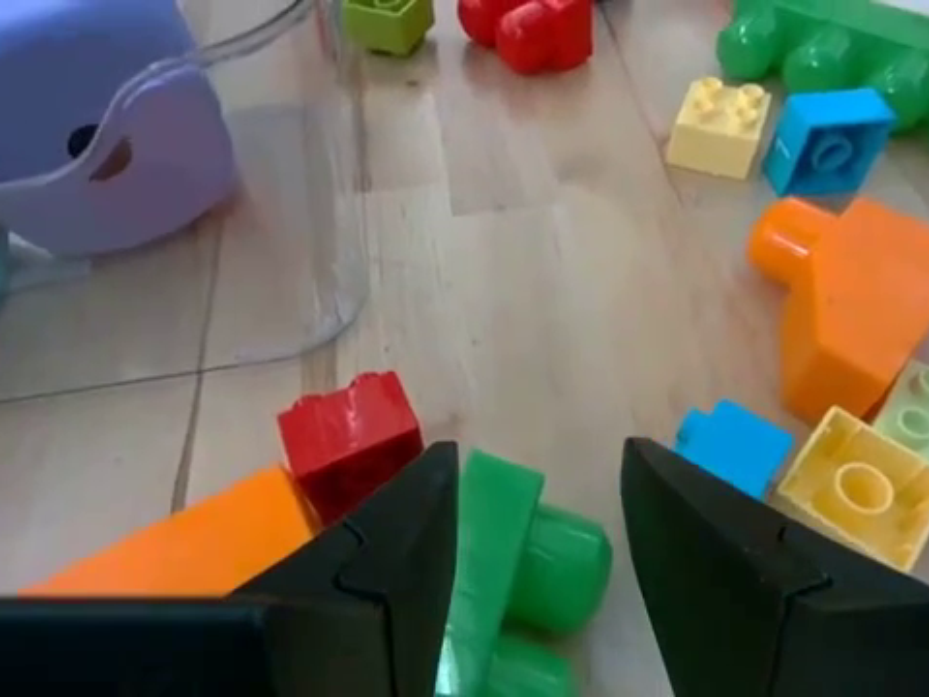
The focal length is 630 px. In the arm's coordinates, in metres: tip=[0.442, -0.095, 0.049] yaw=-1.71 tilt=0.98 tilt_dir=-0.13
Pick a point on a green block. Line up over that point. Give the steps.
Green block: pixel (511, 562)
Where the gripper would land: (538, 536)
Error right in the image ~ -0.006 m
Error up in the image ~ -0.006 m
Image right, in the arm's axes = (cos(yaw), sin(yaw)) = (cos(-1.71), sin(-1.71)) = (-0.139, -0.990)
Image up, in the arm's axes = (-sin(yaw), cos(yaw)) = (0.990, -0.139)
Move = error right * image right + error up * image up = -0.006 * (-0.139, -0.990) + (-0.006) * (0.990, -0.139) = (-0.005, 0.007) m
Goal = tip + move = (0.442, -0.095) + (-0.005, 0.007) = (0.437, -0.088) m
Length of the move = sqrt((-0.005)**2 + 0.007**2) = 0.009 m
Already lined up (within 0.02 m)? 0.009 < 0.02, so yes
